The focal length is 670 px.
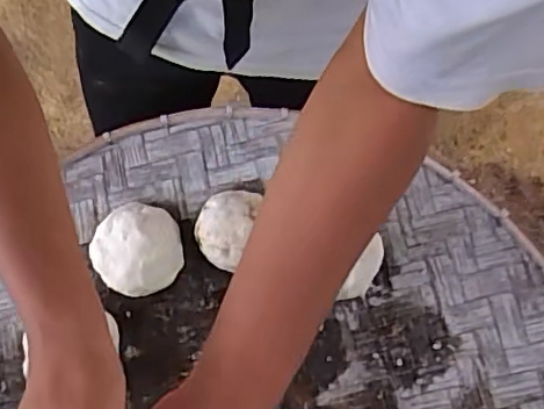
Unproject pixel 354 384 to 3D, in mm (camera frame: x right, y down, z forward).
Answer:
(80, 175, 656)

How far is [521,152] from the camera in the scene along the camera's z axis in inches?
53.54

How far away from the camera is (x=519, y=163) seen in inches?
53.43

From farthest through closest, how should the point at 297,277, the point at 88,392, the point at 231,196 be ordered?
the point at 231,196 → the point at 297,277 → the point at 88,392

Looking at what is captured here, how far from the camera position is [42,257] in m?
0.378

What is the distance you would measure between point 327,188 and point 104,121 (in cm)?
48.7

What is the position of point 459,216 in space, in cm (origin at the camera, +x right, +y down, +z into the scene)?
(19.3, 1.3, 69.5)

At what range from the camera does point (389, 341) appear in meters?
0.670

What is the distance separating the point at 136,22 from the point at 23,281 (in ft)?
0.967

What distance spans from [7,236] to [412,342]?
430 millimetres

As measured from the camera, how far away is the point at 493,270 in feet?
2.230

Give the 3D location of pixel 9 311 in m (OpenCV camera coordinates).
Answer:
(-0.266, 0.109, 0.664)

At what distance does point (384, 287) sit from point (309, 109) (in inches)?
12.02

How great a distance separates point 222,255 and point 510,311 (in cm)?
29.2

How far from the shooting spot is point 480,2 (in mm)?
303

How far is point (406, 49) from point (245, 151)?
1.208 feet

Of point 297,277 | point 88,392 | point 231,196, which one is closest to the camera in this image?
point 88,392

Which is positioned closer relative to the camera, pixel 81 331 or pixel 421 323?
pixel 81 331

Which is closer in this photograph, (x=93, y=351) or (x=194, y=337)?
(x=93, y=351)

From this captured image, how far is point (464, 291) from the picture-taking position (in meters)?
0.678

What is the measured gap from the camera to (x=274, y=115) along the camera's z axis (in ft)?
2.355

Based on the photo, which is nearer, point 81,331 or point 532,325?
point 81,331

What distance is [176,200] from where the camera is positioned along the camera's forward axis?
695 mm
